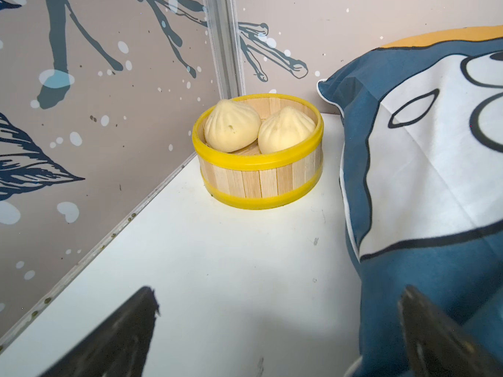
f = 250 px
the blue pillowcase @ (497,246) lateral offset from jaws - right 3.5 in
